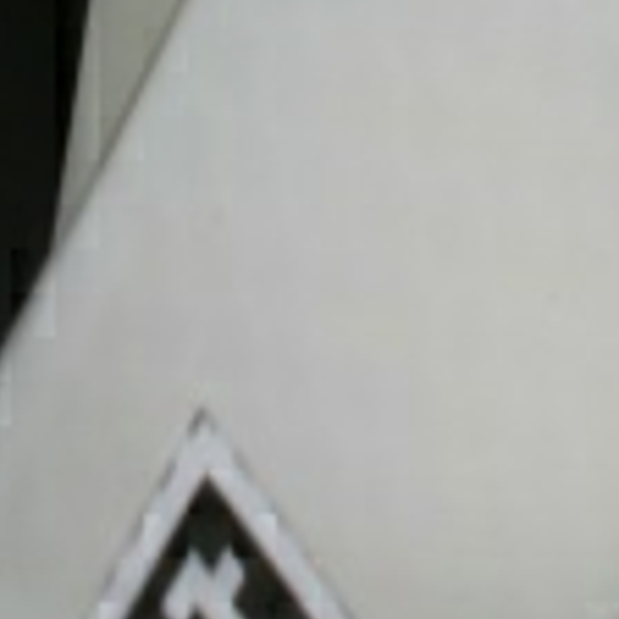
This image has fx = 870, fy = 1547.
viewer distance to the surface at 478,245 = 8.2 centimetres
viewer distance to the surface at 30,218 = 26.2 centimetres
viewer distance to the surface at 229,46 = 7.8 centimetres
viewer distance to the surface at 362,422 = 8.6 centimetres
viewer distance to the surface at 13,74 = 25.4 centimetres
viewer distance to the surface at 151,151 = 8.1 centimetres
